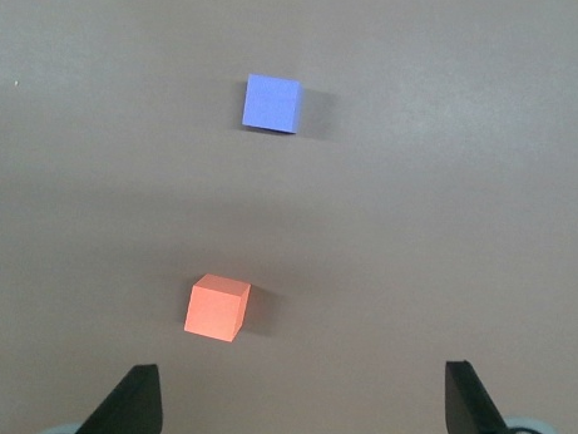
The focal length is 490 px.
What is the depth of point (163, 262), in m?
0.656
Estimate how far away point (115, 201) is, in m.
0.649
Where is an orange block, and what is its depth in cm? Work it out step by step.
Location: (220, 299)
Edges: (209, 337), (224, 277)
Size in the image = sqrt((224 - 209)^2 + (337 - 277)^2) = 62 px
Real size ≈ 7.8 cm
Distance = focal length * real size / size in the image = 490 * 7.8 / 62 = 61.6 cm
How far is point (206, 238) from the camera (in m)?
0.650
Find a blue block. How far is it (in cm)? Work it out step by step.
Location: (272, 108)
Edges: (246, 99), (300, 108)
Size in the image = sqrt((300 - 246)^2 + (108 - 99)^2) = 55 px
Real size ≈ 6.5 cm
Distance = focal length * real size / size in the image = 490 * 6.5 / 55 = 57.9 cm
